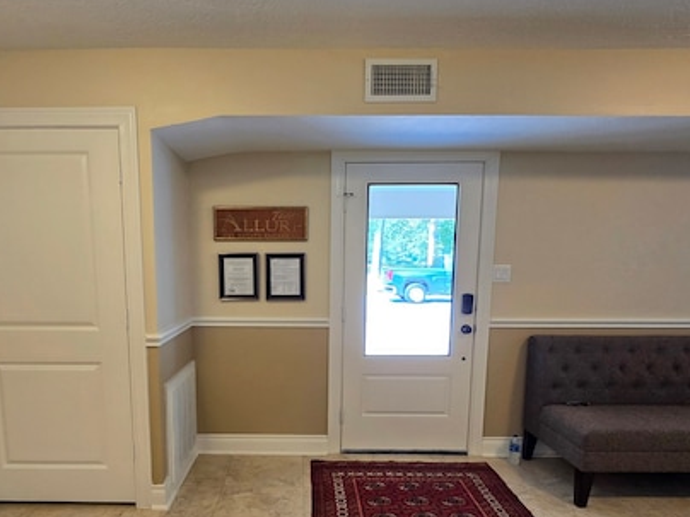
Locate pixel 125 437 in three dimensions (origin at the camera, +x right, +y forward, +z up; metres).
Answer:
(-1.22, 2.31, -0.99)

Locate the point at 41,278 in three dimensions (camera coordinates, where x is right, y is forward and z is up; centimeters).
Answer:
(-160, 222, -11)

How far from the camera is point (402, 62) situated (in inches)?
95.2

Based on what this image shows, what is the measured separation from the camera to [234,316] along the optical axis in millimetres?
3092

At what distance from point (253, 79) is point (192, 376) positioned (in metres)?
1.86

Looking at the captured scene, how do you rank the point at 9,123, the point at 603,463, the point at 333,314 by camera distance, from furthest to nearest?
the point at 333,314, the point at 603,463, the point at 9,123

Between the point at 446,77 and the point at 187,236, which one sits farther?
the point at 187,236

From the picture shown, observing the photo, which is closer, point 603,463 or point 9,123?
point 9,123

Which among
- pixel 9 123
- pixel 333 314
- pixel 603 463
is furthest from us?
pixel 333 314

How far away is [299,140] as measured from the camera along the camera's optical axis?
9.33 feet

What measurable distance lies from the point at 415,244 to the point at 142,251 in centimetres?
178

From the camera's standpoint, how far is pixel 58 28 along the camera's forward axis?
201 centimetres

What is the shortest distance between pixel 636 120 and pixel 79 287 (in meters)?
2.97

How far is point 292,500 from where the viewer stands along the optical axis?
2.51 meters

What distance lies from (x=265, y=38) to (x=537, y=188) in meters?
2.00

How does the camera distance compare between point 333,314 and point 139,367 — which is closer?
point 139,367

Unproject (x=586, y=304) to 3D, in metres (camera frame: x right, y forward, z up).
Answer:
(1.59, 3.34, -0.34)

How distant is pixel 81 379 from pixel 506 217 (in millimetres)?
2813

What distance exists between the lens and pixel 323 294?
3165 mm

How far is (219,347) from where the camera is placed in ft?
10.1

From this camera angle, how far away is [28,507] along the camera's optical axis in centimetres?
222

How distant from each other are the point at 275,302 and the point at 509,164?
1.78m

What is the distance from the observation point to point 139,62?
2284 mm
